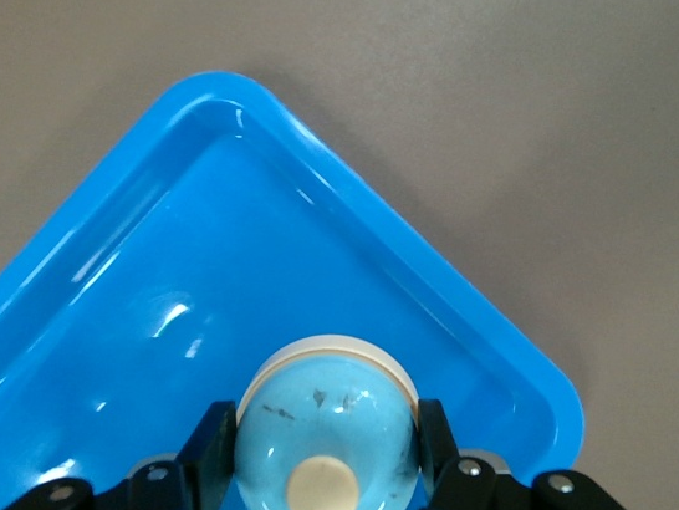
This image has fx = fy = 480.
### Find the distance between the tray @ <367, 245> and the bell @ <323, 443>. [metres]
around 0.128 metres

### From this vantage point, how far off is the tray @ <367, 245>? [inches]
around 9.7 inches

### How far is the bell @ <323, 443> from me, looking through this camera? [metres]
around 0.132 metres

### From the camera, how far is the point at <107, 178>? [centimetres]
around 22.4 centimetres

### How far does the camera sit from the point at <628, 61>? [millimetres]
around 244 millimetres

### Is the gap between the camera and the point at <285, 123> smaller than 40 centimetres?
yes

